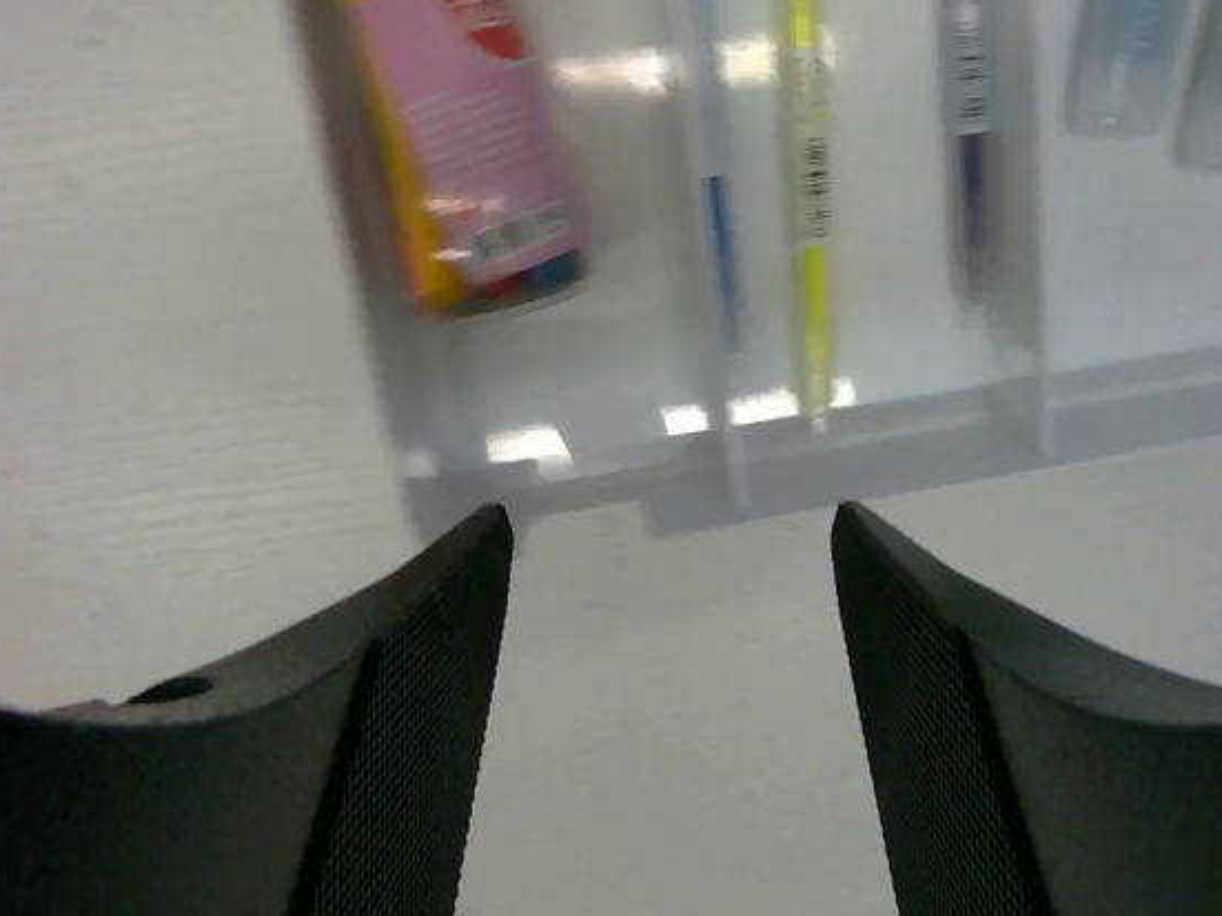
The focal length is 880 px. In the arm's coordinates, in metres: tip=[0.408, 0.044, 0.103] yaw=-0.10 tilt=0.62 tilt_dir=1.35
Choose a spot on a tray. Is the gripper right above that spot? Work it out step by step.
Tray: at (841, 449)
Going straight down, the gripper lands at: (648, 380)
Error right in the picture ≈ 0.054 m
Error up in the picture ≈ -0.022 m
Picture right, in the arm's axes = (cos(yaw), sin(yaw)) = (cos(-0.10), sin(-0.10)) = (0.995, -0.100)
Picture up, in the arm's axes = (-sin(yaw), cos(yaw)) = (0.100, 0.995)
Move = error right × picture right + error up × picture up = 0.054 × (0.995, -0.100) + (-0.022) × (0.100, 0.995) = (0.052, -0.027) m
Target = tip + move = (0.408, 0.044) + (0.052, -0.027) = (0.460, 0.017) m
Length of the move = √(0.052² + (-0.027)²) = 0.059 m
Lined up (within 0.02 m)? 0.059 ≥ 0.02, so no
